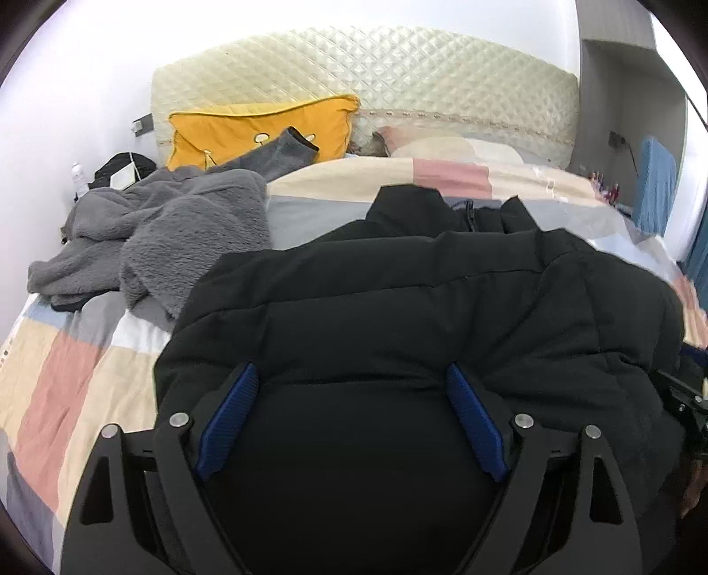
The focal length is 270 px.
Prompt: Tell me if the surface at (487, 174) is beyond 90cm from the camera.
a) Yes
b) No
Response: b

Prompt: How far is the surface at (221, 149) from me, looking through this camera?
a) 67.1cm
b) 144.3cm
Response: a

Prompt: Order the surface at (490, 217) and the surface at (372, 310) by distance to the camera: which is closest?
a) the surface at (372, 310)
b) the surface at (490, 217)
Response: a

